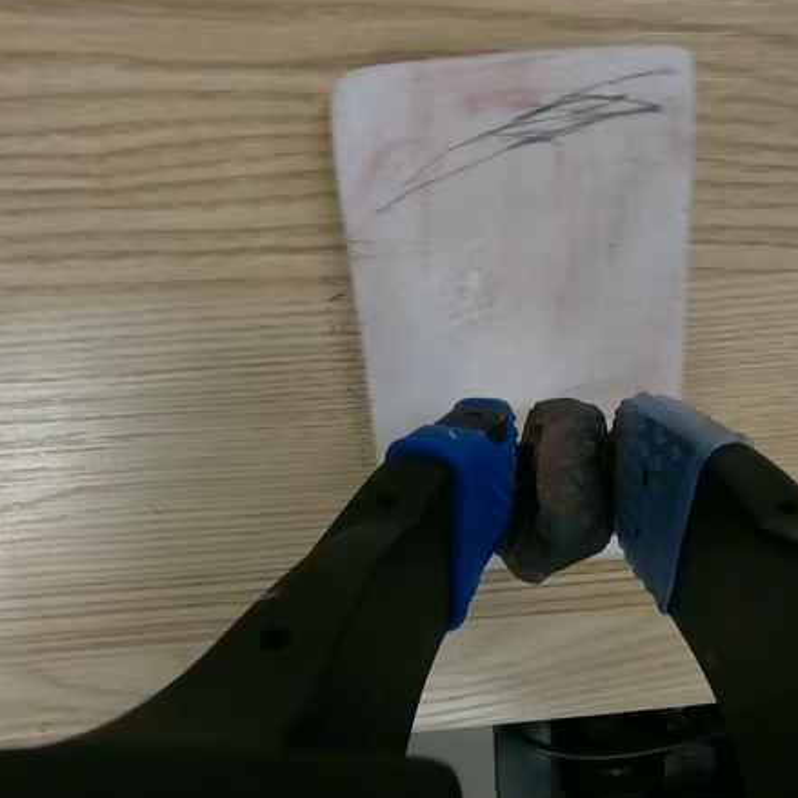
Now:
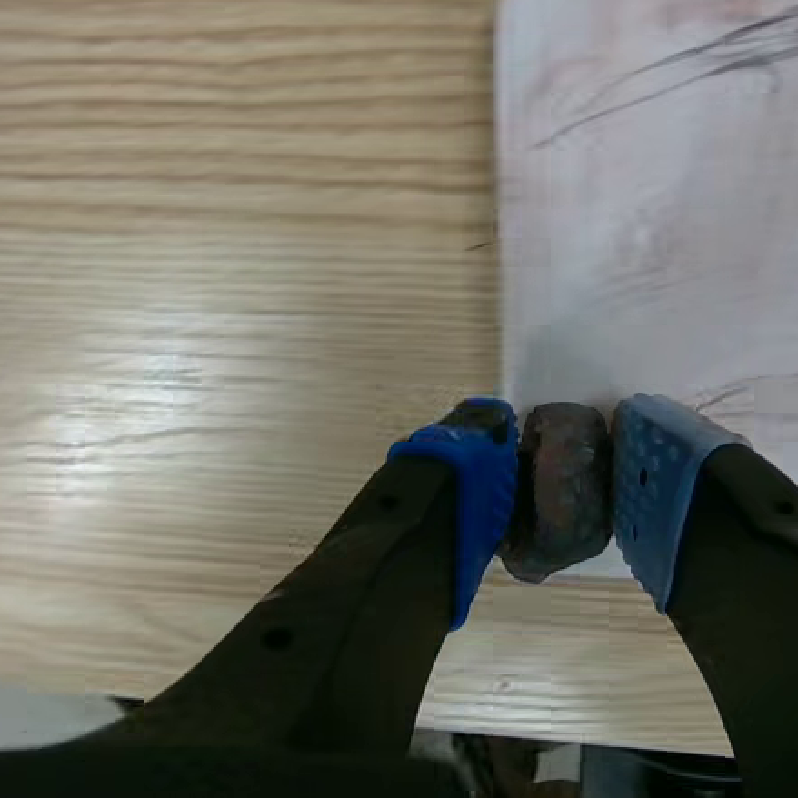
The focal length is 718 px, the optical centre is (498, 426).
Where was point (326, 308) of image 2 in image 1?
[204, 362]
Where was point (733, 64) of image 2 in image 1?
[526, 140]
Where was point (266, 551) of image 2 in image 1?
[171, 595]
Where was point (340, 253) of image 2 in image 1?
[213, 313]
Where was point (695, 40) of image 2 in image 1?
[493, 124]
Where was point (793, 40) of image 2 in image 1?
[568, 120]
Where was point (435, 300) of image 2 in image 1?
[304, 346]
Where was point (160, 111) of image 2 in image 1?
[27, 200]
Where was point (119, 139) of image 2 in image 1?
out of view
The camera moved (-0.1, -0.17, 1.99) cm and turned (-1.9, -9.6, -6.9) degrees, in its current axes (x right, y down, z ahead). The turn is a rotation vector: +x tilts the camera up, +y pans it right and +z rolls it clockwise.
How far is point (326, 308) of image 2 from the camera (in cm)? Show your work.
Same point in image 1: (204, 362)
Lens distortion: small
Corrected for the turn = (204, 362) rotated by (1.9, 9.6, 6.9) degrees = (346, 316)
Disparity in x = 346 - 326 = 20 px
Pixels from centre = 346 - 498 = -152 px
Depth = (focal length * move right - pixels from centre * move ahead) / disparity = (718 * (-0.1) - (-152) * 1.99) / 20 = (-71.8 - (-302.48)) / 20 = 230.68 / 20 = 11.5 cm
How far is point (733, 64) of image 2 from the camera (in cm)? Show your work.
Same point in image 1: (526, 140)
Lens distortion: small
Corrected for the turn = (526, 140) rotated by (1.9, 9.6, 6.9) degrees = (687, 117)
Disparity in y = 117 - 64 = 53 px
Pixels from centre = 117 - 426 = -309 px
Depth = (focal length * move down - pixels from centre * move ahead) / disparity = (718 * (-0.17) - (-309) * 1.99) / 53 = (-122.06 - (-614.91)) / 53 = 492.85 / 53 = 9.3 cm
